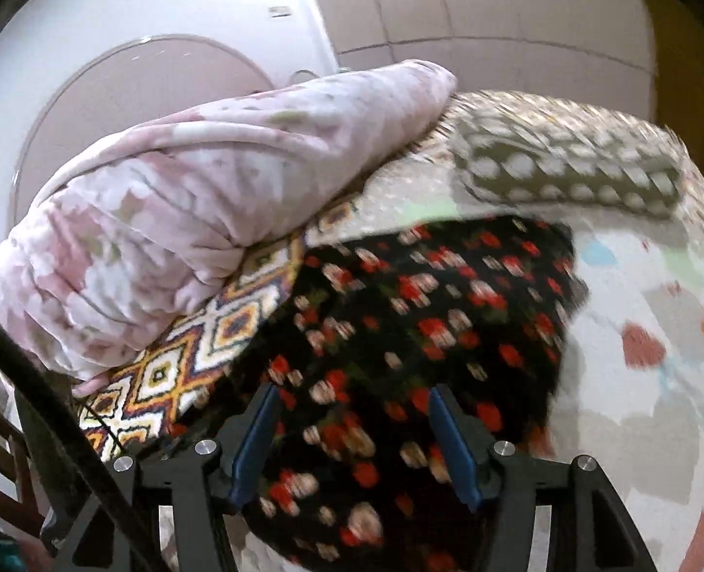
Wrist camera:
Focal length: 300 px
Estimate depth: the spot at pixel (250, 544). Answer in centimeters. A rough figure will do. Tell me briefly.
The range from the camera to the spot at pixel (250, 544) is 18 centimeters.
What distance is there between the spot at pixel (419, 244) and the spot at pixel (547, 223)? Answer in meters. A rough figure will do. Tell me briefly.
Straight-line distance, the spot at pixel (419, 244) to the spot at pixel (547, 223): 0.14 meters.
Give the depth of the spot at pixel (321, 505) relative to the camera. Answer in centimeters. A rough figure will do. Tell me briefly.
The estimated depth of the spot at pixel (321, 505) from the camera is 15 centimeters.
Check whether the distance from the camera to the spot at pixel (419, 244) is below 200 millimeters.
No.
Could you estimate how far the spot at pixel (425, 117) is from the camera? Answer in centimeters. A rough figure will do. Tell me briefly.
The spot at pixel (425, 117) has a depth from the camera of 68 centimeters.
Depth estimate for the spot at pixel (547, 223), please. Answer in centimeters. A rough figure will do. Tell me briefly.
Along the camera's viewing axis, the spot at pixel (547, 223) is 25 centimeters out.
